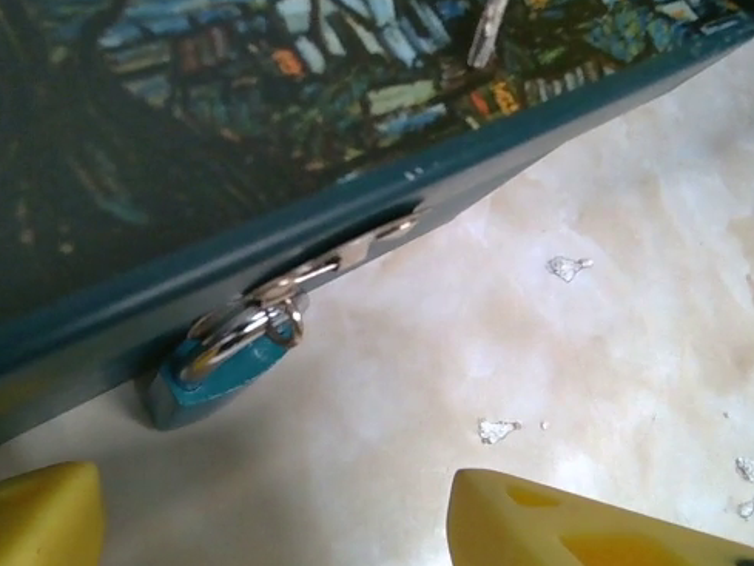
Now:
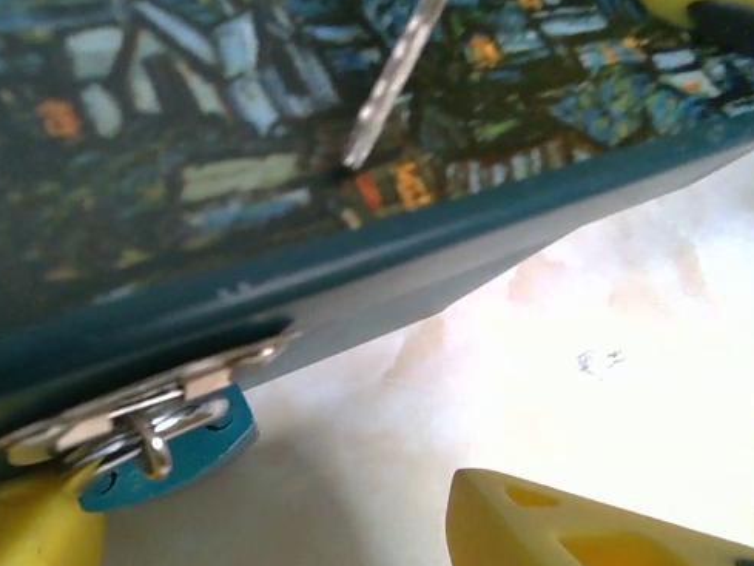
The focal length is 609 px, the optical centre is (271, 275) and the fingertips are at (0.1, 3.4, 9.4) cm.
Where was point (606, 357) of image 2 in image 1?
[574, 262]
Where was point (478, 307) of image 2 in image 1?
[474, 217]
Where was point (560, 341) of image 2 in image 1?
[536, 248]
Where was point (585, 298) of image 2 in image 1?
[558, 215]
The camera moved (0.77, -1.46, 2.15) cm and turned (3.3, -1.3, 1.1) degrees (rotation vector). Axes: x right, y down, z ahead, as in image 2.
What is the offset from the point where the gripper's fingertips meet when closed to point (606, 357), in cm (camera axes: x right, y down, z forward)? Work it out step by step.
Match in image 1: (574, 262)
Lens distortion: small
Without the rotation = (574, 262) rotated by (-3.3, 1.3, -1.1) degrees = (592, 291)
Shift in y = 291 - 357 = -66 px
Pixels from centre = 291 - 275 = 16 px
Depth = (focal length * move down - pixels from centre * move ahead) / shift = (609 * (-1.46) - 16 * 2.15) / (-66) = (-889.14 - 34.4) / (-66) = -923.54 / (-66) = 14.0 cm
Right of the camera = (x - centre x) * depth / focal length = (606 - 271) * 14.0 / 609 = 7.7 cm
Down from the camera = (y - centre y) * depth / focal length = (357 - 275) * 14.0 / 609 = 1.9 cm
From the fingertips = (right, down, depth) - fingertips = (7.7, 1.9, 14.0) - (0.1, 3.4, 9.4) = (7.6, -1.5, 4.6) cm
Between the fingers? no
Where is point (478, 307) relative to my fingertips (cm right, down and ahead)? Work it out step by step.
Match in image 1: (474, 217)
Lens distortion: small
Without the rotation = (474, 217) rotated by (-3.3, 1.3, -1.1) degrees = (488, 248)
Shift in y = 248 - 307 = -59 px
Pixels from centre = 248 - 275 = -27 px
Depth = (focal length * move down - pixels from centre * move ahead) / shift = (609 * (-1.46) - (-27) * 2.15) / (-59) = (-889.14 - (-58.05)) / (-59) = -831.09 / (-59) = 14.1 cm
Right of the camera = (x - centre x) * depth / focal length = (478 - 271) * 14.1 / 609 = 4.8 cm
Down from the camera = (y - centre y) * depth / focal length = (307 - 275) * 14.1 / 609 = 0.7 cm
From the fingertips = (right, down, depth) - fingertips = (4.8, 0.7, 14.1) - (0.1, 3.4, 9.4) = (4.7, -2.7, 4.7) cm
Between the fingers? no
